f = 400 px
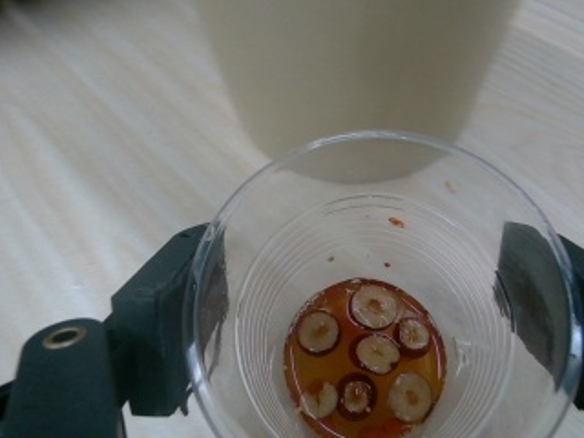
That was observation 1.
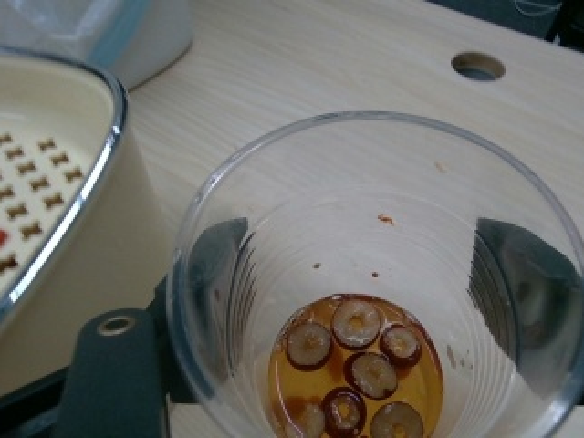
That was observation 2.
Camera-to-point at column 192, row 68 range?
roughly 37.2 centimetres
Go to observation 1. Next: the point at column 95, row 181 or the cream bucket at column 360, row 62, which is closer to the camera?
the cream bucket at column 360, row 62
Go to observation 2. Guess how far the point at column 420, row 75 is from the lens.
roughly 35.3 centimetres
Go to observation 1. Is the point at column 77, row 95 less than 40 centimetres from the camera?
yes
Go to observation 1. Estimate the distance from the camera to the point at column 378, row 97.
roughly 16.0 centimetres
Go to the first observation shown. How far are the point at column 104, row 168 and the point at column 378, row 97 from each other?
roughly 14.6 centimetres
